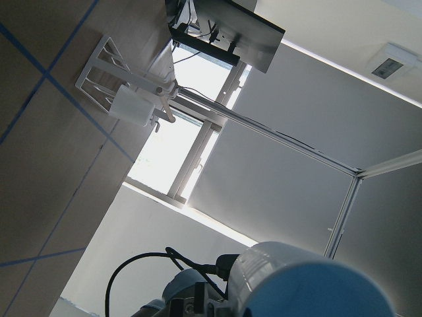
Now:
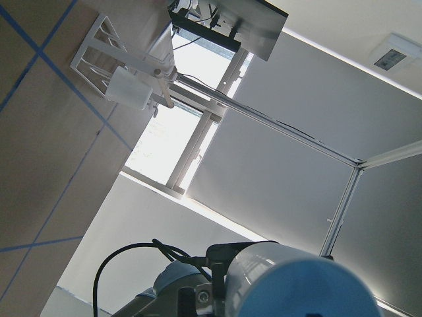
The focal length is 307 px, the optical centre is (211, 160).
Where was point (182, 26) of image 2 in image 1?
[182, 41]
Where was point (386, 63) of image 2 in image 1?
[383, 71]
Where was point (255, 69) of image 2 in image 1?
[254, 80]
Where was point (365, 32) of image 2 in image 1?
[362, 42]
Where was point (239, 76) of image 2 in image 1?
[238, 86]
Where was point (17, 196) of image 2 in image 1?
[23, 211]
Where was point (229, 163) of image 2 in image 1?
[229, 172]
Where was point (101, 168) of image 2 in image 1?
[104, 181]
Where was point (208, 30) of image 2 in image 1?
[208, 45]
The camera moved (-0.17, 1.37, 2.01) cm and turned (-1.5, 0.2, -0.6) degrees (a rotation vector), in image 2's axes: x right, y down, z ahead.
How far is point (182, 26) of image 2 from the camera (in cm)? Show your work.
In image 1: (182, 41)
Lens distortion: small
Without the rotation = (182, 41) rotated by (1.5, -0.2, 0.6) degrees = (182, 31)
Disparity in y = 31 - 26 = 5 px, too small to triangulate
Depth ~ 114.8 cm
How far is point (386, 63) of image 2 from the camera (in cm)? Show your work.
In image 1: (383, 71)
Lens distortion: small
Without the rotation = (383, 71) rotated by (1.5, -0.2, 0.6) degrees = (384, 64)
Disparity in x = 384 - 386 = -2 px, too small to triangulate
Depth ~ 245.4 cm
